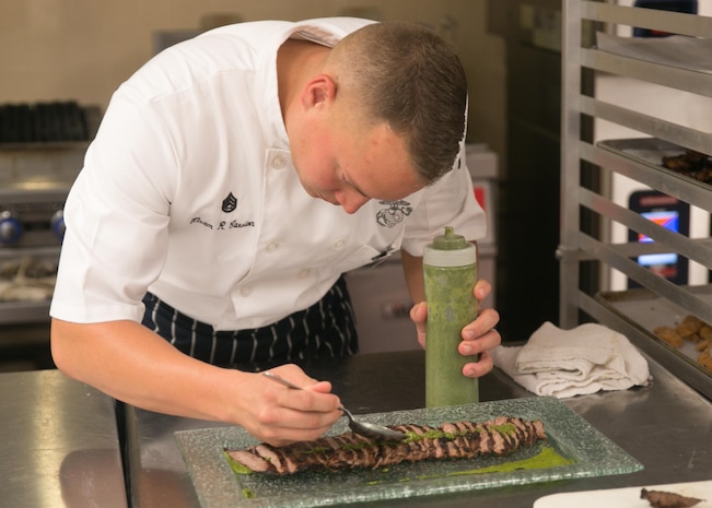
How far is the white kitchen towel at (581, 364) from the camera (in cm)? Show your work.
Endpoints: (493, 359), (646, 359)
Real size ≈ 23.6 cm
Apparent size = 646 - 493 = 153 px
Focal length ≈ 1070 px
Depth = focal length * real size / apparent size = 1070 * 23.6 / 153 = 165.0 cm
